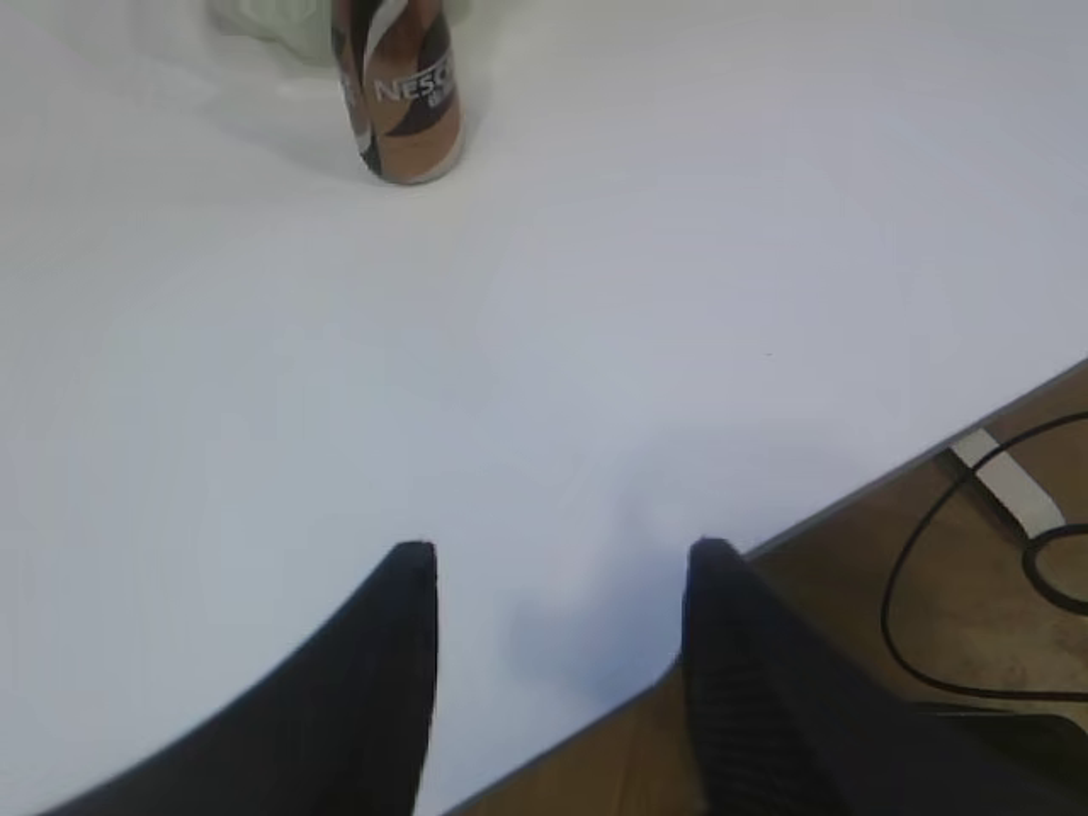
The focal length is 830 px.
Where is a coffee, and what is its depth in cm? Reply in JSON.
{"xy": [402, 94], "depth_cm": 40.7}
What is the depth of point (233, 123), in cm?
48.7
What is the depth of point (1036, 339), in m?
0.396
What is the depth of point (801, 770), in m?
0.068
